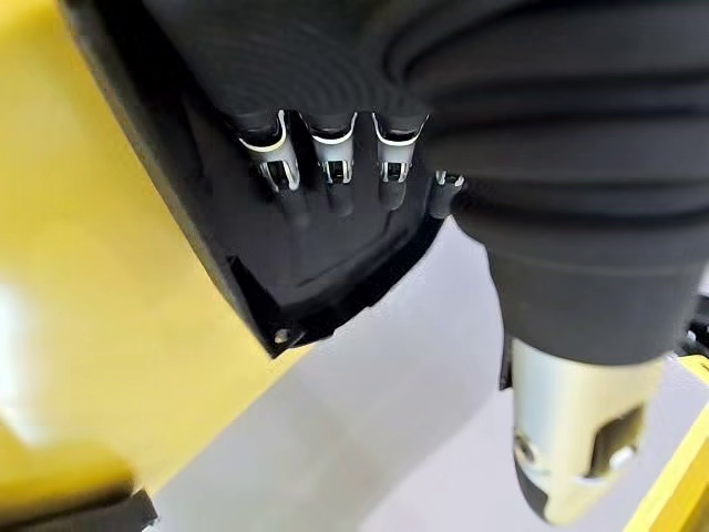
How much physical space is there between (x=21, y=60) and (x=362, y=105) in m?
0.12

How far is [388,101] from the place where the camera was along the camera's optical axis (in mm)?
79

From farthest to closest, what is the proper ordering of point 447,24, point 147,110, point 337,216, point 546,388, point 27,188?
point 337,216 → point 27,188 → point 147,110 → point 546,388 → point 447,24

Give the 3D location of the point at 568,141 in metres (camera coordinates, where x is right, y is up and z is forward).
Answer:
(0.028, 0.020, 0.047)

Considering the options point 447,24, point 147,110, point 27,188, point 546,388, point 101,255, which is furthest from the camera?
point 101,255

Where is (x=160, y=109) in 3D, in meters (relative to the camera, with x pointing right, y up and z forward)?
(-0.060, 0.052, 0.103)

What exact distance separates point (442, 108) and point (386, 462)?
2.270 feet

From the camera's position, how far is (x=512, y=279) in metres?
0.07

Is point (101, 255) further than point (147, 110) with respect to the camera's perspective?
Yes

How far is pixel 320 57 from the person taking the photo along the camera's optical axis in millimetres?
67

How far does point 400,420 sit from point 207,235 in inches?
24.50

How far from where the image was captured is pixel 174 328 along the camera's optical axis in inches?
7.97

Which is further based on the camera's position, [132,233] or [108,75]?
[132,233]

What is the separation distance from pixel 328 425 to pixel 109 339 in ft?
1.79

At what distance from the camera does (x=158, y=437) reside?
0.790 ft

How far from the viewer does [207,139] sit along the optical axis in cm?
13.2

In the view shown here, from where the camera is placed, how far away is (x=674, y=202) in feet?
0.16

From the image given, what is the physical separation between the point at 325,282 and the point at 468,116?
0.610 ft

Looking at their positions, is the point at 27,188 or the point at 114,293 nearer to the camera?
the point at 27,188

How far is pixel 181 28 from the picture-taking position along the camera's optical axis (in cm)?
6.6

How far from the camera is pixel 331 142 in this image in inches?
5.11

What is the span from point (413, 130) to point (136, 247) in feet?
0.45

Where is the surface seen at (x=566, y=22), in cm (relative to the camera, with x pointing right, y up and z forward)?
(2.4, 3.2, 4.1)
